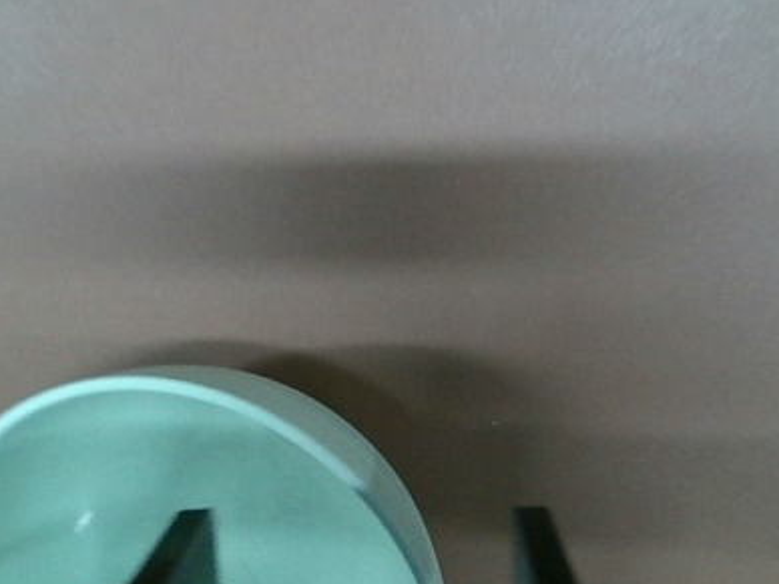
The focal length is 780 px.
- The pale green bowl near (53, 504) sideways from the fingers: how far?
[1] 9.3cm right
[2] 9.3cm left
- [2] 9.3cm left
- What advance is still needed to bring the fingertips level with the pale green bowl?
[1] 1.3cm
[2] 2.7cm
[3] 5.8cm
[4] 12.4cm
- [3] 5.8cm
